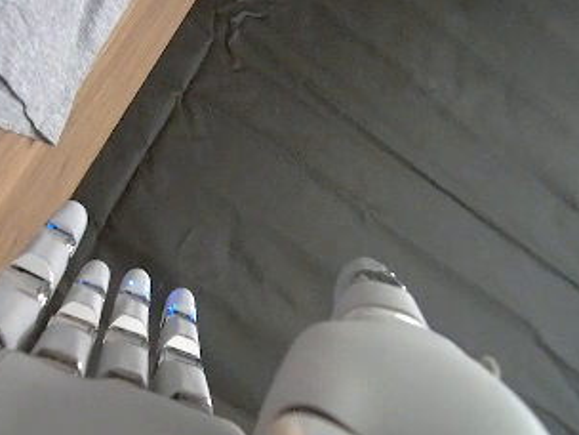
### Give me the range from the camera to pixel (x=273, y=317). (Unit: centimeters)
52.7 centimeters

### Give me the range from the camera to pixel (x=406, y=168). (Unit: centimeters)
63.8 centimeters

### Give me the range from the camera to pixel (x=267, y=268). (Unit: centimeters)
53.6 centimeters

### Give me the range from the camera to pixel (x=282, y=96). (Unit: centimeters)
58.9 centimeters

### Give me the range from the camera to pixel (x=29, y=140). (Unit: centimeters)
28.3 centimeters

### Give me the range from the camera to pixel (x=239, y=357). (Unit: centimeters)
50.0 centimeters

